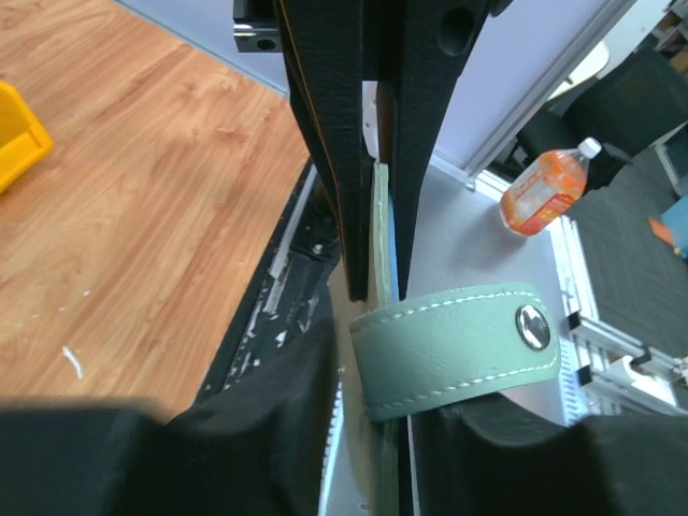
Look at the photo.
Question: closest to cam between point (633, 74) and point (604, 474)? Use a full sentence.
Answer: Depth-wise, of point (633, 74) and point (604, 474), the nearer is point (604, 474).

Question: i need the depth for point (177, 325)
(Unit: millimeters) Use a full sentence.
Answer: The depth of point (177, 325) is 482 mm.

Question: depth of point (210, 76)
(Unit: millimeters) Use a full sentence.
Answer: The distance between the lens and point (210, 76) is 744 mm.

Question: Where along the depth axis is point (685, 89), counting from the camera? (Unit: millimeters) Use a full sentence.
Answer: Point (685, 89) appears at a camera distance of 2139 mm.

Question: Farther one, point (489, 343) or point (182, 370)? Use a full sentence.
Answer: Ranking point (489, 343) and point (182, 370) by depth, the farther comes out as point (182, 370).

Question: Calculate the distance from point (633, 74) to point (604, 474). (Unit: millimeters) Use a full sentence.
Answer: distance from point (633, 74) to point (604, 474) is roughly 2904 mm

